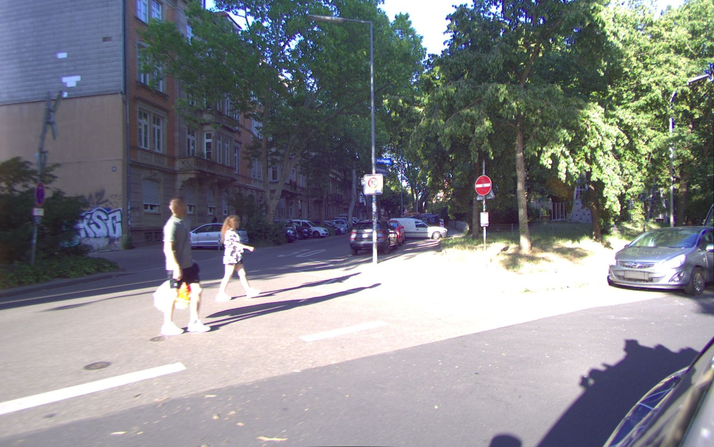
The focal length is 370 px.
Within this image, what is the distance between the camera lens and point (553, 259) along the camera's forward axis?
12.3m

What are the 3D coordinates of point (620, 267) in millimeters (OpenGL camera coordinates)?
(6330, -1086, -8706)

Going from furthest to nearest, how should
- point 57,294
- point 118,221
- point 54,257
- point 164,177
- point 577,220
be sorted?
point 577,220
point 164,177
point 118,221
point 54,257
point 57,294

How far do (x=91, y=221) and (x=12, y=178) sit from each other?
10.9 meters

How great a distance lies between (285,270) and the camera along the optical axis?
37.9 feet

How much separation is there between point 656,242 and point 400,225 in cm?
1392

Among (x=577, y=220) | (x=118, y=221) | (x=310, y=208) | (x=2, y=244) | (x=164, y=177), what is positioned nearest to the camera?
(x=2, y=244)

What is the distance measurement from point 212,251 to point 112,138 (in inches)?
341

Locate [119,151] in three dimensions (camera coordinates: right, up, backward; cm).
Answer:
(-1267, 354, -2008)

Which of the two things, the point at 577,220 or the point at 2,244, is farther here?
the point at 577,220

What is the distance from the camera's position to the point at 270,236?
22.7 meters

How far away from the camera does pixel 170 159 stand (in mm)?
23872

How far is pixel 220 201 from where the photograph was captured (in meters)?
29.0

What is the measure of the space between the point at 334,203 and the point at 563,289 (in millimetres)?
56694

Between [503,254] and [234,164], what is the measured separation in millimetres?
25714

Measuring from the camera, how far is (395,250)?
17128 millimetres

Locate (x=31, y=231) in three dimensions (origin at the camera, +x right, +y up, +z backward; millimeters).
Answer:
(-9612, -342, -11055)

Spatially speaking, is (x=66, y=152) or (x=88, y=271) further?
(x=66, y=152)

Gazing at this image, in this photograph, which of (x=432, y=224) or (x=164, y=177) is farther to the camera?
(x=432, y=224)

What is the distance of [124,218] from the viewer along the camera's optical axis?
2019 centimetres

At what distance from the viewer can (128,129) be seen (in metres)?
20.5

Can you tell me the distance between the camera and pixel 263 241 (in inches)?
888

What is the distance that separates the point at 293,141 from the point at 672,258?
20.9 m
